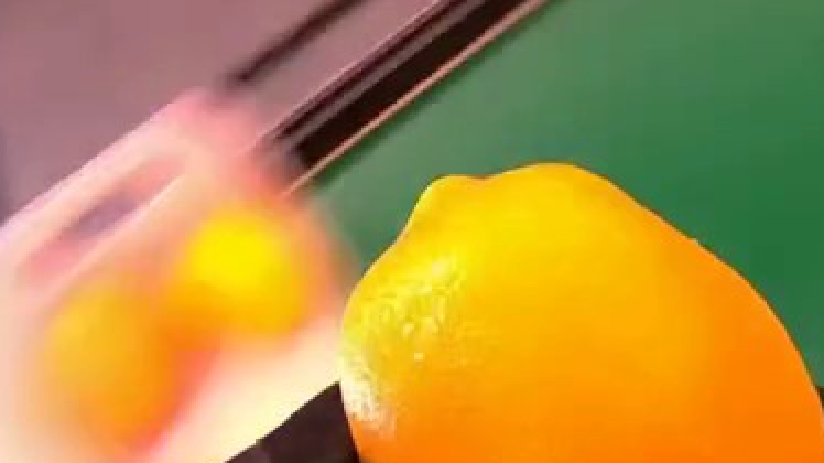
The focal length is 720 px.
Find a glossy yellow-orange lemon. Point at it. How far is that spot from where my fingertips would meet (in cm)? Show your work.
Where the fingertips would meet: pixel (574, 385), depth ≈ 11.0 cm
Glossy yellow-orange lemon: pixel (589, 411), depth ≈ 6.8 cm
Forward = object depth - fingertip depth = 6.8 - 11.0 = -4.2 cm
Right of the fingertips ≈ -0.2 cm
Down from the fingertips ≈ -0.5 cm
Total distance = √(forward² + right² + down²) = √((-4.2)² + (-0.2)² + (-0.5)²) = 4.2 cm
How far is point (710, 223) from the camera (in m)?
0.291
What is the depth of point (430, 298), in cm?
7.5
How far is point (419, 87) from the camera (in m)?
0.354
